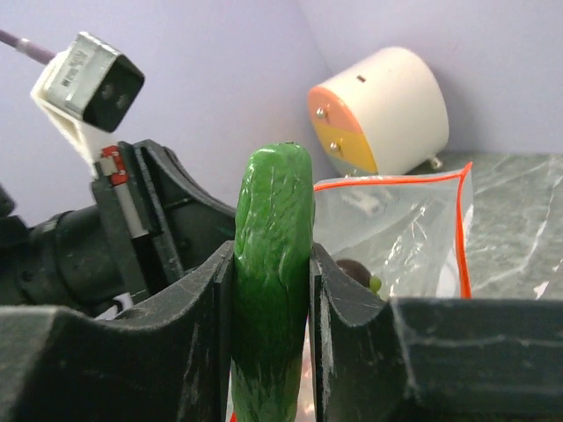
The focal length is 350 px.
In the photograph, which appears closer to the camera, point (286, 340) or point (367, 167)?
point (286, 340)

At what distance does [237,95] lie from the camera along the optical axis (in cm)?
72.8

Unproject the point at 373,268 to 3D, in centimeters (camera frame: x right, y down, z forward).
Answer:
(14.2, 10.0, 57.4)

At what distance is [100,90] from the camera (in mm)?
182

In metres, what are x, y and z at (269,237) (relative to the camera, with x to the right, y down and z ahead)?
(-0.007, 0.011, 0.125)

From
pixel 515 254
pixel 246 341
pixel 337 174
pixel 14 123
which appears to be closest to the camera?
pixel 246 341

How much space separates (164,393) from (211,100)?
27.55 inches

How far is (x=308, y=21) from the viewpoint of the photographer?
2.599 feet

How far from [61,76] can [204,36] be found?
1.878ft

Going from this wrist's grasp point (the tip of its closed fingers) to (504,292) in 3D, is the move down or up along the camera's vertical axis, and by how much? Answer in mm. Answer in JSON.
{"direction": "down", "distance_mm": 88}

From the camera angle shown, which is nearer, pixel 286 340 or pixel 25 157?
pixel 286 340

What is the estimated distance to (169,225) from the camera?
0.613ft

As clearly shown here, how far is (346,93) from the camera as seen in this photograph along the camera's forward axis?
1.932ft

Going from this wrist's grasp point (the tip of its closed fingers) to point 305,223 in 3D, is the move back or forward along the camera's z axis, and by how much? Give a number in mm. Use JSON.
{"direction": "back", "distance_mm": 19}

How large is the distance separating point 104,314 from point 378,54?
0.634m

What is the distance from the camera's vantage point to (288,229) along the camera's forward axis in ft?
0.414

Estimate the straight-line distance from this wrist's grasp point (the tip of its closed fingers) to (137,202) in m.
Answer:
0.083

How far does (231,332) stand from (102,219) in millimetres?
94

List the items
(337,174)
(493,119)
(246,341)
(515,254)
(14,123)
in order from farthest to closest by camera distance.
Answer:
(337,174) > (493,119) > (14,123) > (515,254) > (246,341)

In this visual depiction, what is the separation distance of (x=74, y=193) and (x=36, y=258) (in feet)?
1.548

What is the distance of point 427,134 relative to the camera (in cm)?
62.4

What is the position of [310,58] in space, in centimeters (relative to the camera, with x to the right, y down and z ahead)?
(5.4, -35.5, 81.4)

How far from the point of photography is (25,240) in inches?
7.25

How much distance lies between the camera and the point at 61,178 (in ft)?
1.890

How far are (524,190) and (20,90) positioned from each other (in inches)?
31.76

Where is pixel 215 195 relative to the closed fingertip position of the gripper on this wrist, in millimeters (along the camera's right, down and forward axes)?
(-151, -44, 584)

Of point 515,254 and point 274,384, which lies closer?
point 274,384
